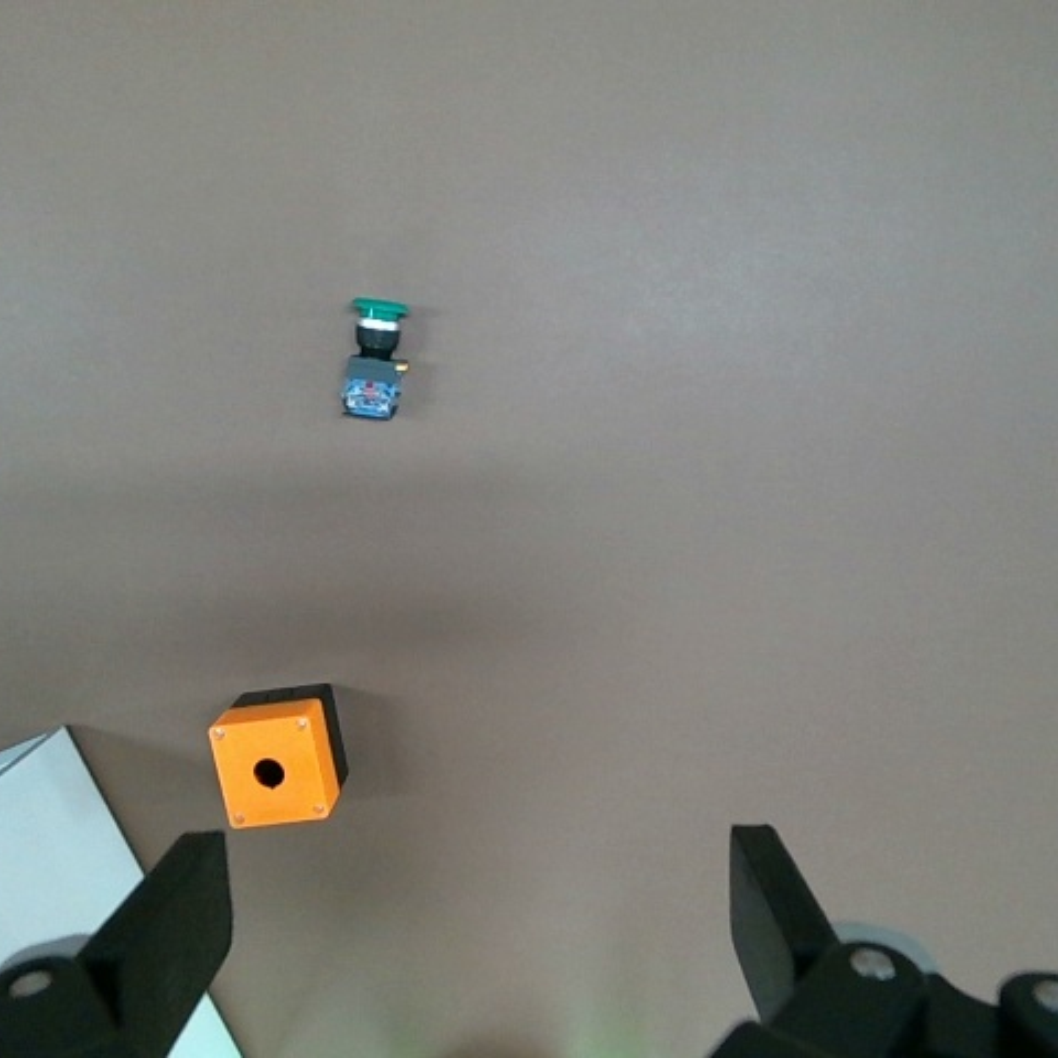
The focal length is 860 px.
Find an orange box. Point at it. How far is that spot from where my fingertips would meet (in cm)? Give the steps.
Where the fingertips would meet: at (479, 843), depth ~ 16.4 cm
Orange box: at (278, 750), depth ~ 59.0 cm
Ahead = object depth - fingertip depth = 59.0 - 16.4 = 42.6 cm
Right of the fingertips ~ -16.8 cm
Down from the fingertips ~ 9.1 cm
Total distance = sqrt(ahead**2 + right**2 + down**2) = sqrt(42.6**2 + (-16.8)**2 + 9.1**2) = 46.7 cm
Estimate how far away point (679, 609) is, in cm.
63.0
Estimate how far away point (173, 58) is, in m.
0.56
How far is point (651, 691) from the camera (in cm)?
64.3
